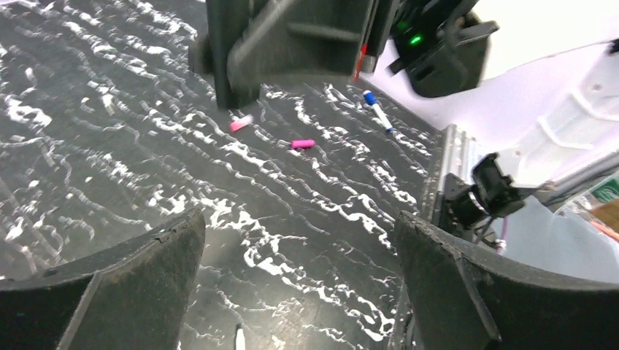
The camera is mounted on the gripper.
I'd like the distance from the camera to point (445, 145). Answer: ~72.7 centimetres
which one is more distant point (378, 145) or point (402, 335) Answer: point (378, 145)
So how far is point (562, 148) from point (292, 307)? Answer: ~40.2 centimetres
